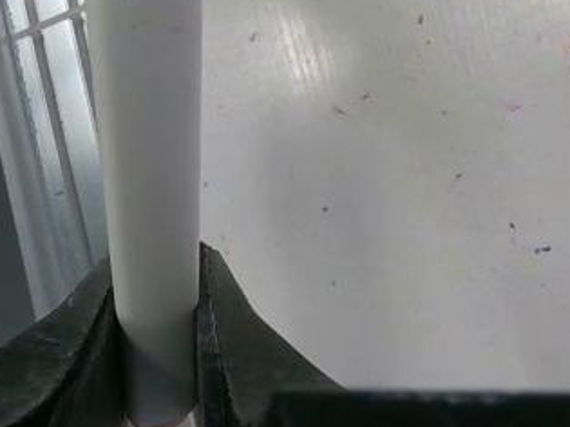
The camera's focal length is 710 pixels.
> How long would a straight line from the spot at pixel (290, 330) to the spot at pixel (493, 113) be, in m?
0.142
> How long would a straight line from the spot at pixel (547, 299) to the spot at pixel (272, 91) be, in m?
0.157
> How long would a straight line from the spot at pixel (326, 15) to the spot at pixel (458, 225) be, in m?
0.116
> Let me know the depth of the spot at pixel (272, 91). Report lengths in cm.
35.7
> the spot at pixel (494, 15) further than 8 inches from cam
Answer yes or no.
yes
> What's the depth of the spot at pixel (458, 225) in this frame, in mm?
335
